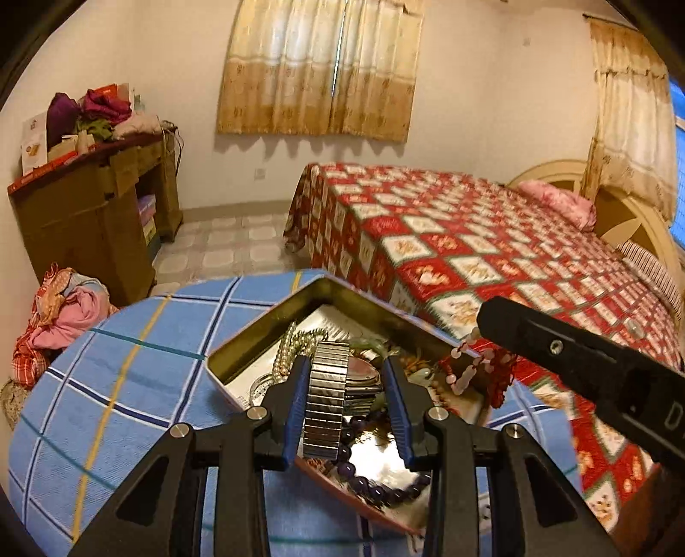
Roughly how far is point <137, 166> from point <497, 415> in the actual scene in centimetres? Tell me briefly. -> approx 141.4 centimetres
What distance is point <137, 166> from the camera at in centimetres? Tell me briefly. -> Close to 79.6 centimetres.
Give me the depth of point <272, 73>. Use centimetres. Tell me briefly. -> Around 127.6 centimetres.
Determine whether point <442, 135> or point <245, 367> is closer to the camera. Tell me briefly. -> It's point <245, 367>.
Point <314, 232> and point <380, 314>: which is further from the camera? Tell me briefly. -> Point <314, 232> is farther.
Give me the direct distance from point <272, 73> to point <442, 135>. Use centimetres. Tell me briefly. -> Looks like 152.9 centimetres.
